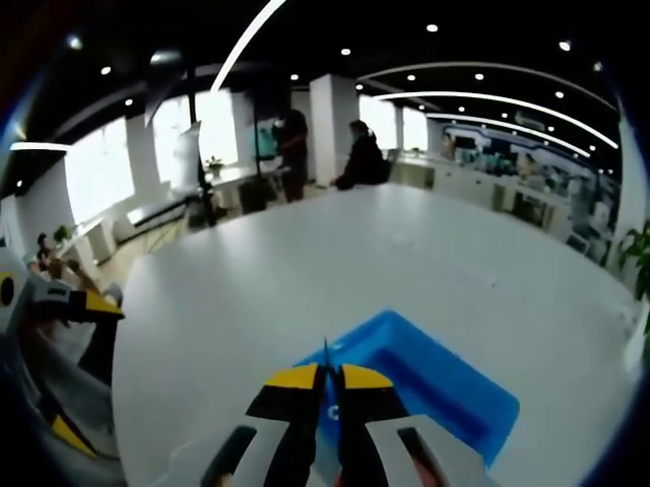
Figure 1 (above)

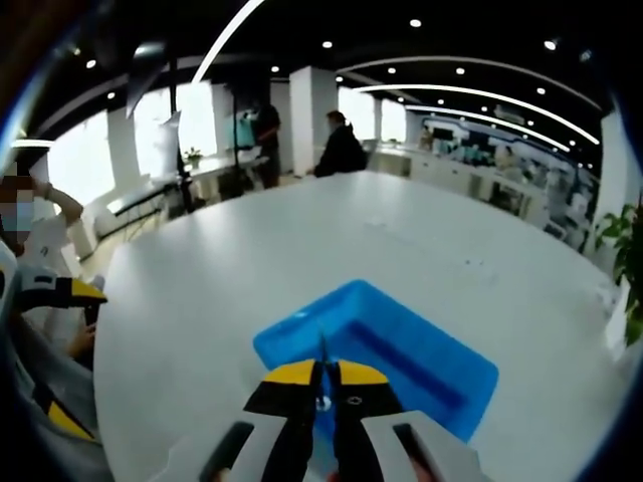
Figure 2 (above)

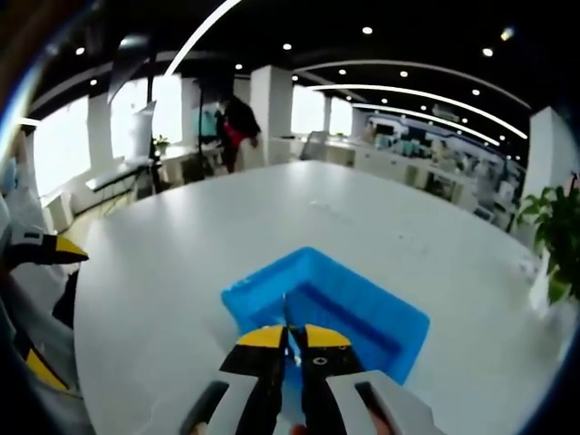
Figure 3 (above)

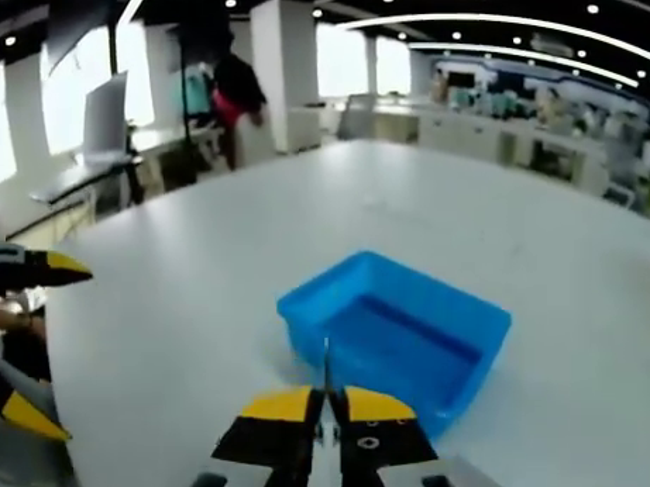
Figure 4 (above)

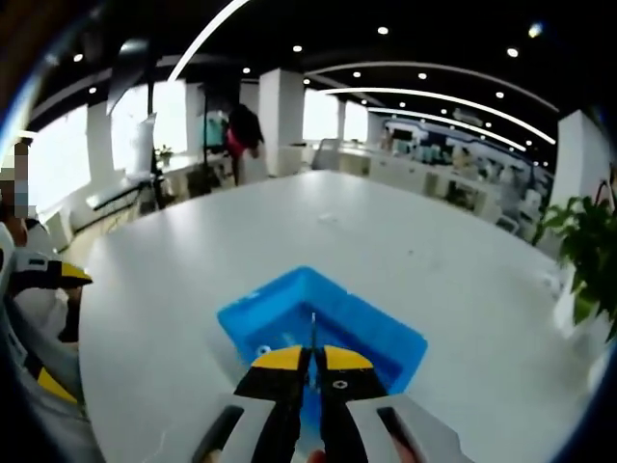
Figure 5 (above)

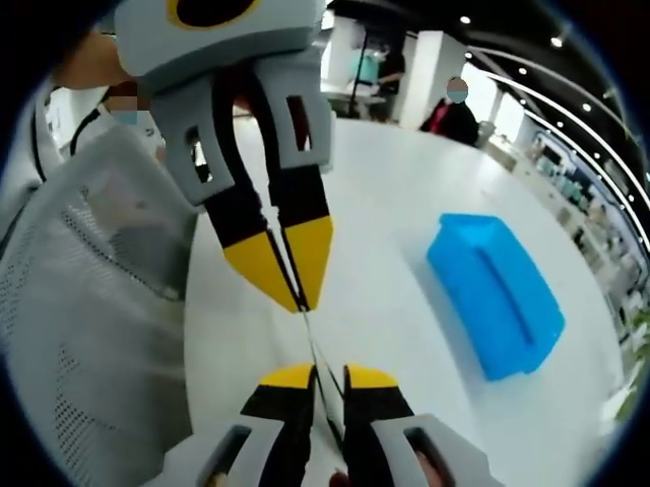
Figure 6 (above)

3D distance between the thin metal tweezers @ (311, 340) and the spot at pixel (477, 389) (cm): 15.3
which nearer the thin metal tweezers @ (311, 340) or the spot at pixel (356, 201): thin metal tweezers @ (311, 340)
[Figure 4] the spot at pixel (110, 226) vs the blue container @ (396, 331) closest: blue container @ (396, 331)
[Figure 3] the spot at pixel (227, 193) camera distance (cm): 54.8
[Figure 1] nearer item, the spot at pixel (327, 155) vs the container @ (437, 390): container @ (437, 390)
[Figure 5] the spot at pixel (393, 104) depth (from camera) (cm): 406.7
